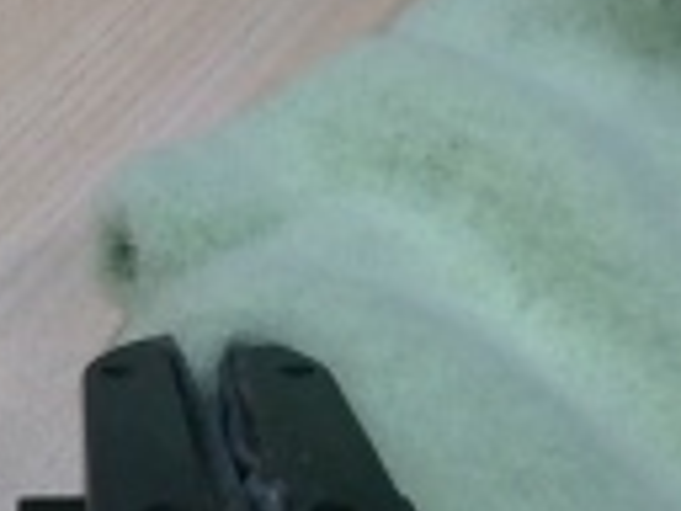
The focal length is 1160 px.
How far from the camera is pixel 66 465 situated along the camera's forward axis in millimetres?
133

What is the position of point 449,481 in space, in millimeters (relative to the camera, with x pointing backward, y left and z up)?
(-100, -9, -19)

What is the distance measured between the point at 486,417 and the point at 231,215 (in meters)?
0.04

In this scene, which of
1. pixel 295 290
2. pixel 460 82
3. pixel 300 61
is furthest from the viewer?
pixel 300 61

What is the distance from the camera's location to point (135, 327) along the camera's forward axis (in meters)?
0.13

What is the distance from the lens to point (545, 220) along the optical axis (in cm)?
13.3

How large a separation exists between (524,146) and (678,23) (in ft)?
0.12

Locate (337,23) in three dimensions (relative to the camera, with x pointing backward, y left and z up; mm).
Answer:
(-180, 1, 35)

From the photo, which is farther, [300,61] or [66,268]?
[300,61]

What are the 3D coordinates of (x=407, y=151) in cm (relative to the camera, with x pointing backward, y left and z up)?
(-13.3, -0.7, 1.1)

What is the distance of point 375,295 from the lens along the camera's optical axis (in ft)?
0.38

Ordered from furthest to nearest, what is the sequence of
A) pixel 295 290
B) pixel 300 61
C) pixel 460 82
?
pixel 300 61 → pixel 460 82 → pixel 295 290

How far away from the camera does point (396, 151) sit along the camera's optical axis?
13.3 centimetres

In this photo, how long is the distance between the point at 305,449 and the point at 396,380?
0.070ft

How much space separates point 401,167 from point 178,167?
0.090 feet

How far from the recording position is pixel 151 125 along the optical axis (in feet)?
0.54

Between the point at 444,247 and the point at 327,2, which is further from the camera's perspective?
the point at 327,2

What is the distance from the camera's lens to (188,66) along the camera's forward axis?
171 mm

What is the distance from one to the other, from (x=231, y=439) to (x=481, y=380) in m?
0.03

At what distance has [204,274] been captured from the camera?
0.13m

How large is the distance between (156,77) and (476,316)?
0.235ft

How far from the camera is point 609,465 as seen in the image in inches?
4.12

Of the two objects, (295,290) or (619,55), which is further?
(619,55)
